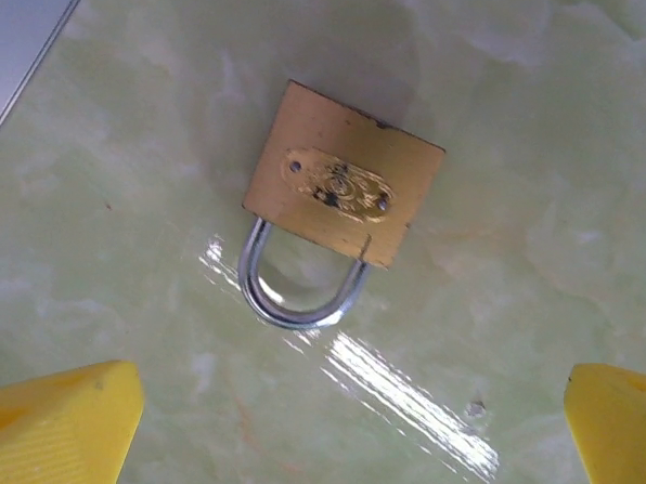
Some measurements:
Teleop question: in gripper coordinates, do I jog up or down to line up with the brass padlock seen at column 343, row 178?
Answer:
up
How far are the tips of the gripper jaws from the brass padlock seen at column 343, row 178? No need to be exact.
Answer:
49 mm
